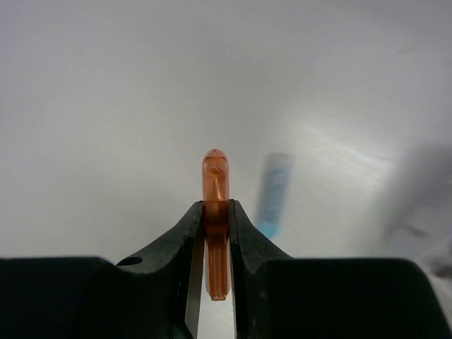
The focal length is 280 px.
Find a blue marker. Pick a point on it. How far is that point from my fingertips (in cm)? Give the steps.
Where the fingertips would meet: at (217, 207), depth ≈ 14.9 cm
Blue marker: at (280, 162), depth ≈ 29.1 cm
Forward = object depth − fingertip depth = 29.1 − 14.9 = 14.2 cm
Right of the fingertips ≈ 6.0 cm
Down from the fingertips ≈ -2.8 cm
Total distance = √(forward² + right² + down²) = √(14.2² + 6.0² + (-2.8)²) = 15.7 cm
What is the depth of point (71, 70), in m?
0.32
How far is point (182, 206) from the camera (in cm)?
30.3
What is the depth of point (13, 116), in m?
0.33
